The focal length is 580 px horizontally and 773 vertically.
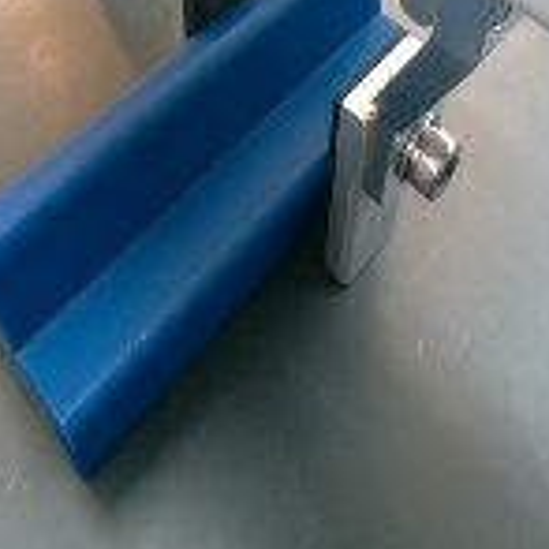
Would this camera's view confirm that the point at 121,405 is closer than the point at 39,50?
Yes

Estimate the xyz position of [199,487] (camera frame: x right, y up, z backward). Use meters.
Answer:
(-0.015, -0.032, -0.114)

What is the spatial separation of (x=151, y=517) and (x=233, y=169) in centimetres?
6.3

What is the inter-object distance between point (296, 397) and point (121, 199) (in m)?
0.049

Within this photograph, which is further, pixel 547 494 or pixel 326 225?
pixel 326 225

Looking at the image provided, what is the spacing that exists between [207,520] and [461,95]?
115 mm

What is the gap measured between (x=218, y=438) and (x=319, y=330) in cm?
3.0

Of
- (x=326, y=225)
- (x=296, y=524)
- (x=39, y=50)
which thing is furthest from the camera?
(x=39, y=50)

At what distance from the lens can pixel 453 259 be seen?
142 millimetres

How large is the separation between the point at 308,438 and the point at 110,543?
4.2 cm

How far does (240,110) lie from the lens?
14.4 cm

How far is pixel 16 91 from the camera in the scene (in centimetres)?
16.7

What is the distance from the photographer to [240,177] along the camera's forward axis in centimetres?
13.9

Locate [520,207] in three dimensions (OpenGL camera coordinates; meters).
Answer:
(0.063, 0.013, -0.150)

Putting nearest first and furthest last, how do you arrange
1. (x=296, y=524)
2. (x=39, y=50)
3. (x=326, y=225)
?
1. (x=296, y=524)
2. (x=326, y=225)
3. (x=39, y=50)

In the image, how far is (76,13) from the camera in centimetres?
18.4

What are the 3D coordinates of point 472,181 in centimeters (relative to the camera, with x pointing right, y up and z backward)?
(5.2, 1.8, -15.4)

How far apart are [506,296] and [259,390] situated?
6.0 cm

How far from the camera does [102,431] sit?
4.51 inches

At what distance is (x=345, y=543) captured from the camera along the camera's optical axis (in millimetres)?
110

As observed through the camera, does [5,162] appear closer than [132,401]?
No

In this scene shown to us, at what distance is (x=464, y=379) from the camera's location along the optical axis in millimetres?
127

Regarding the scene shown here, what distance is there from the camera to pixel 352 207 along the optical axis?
128 millimetres
